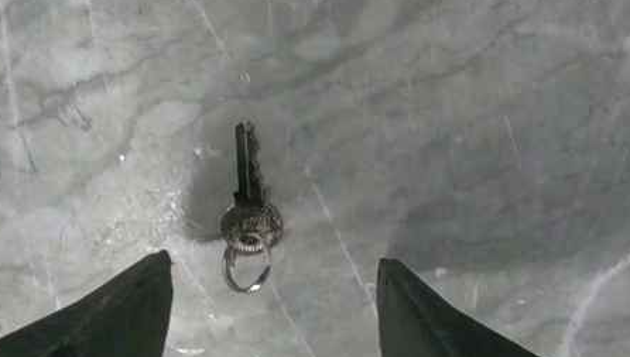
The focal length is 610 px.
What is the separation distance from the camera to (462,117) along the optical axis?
13.7 cm

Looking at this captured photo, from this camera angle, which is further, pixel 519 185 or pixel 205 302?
pixel 205 302

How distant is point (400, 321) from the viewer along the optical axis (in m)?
0.114

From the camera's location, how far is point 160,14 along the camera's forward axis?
13.5 centimetres

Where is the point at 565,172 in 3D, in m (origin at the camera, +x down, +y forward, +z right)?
(-0.001, 0.140, 0.056)

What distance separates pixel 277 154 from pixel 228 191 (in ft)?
0.054

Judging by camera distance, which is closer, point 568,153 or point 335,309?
point 568,153

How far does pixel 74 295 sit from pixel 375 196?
0.092 meters

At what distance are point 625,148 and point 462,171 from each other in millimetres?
35

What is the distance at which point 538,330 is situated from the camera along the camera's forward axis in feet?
0.523

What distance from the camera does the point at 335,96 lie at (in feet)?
0.454

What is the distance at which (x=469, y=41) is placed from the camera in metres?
0.130

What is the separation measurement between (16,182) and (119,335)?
0.074 metres

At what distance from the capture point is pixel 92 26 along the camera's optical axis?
13.8cm

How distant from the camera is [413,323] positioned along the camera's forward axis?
101 mm

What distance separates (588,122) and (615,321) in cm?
5.5

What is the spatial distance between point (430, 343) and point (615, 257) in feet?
0.262

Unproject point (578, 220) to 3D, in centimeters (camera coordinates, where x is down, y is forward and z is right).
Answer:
(1.0, 14.5, 6.1)

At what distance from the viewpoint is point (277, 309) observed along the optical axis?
166 mm

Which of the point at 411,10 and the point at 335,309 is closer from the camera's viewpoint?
the point at 411,10

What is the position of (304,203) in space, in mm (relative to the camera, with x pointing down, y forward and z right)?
(6, 151, -3)
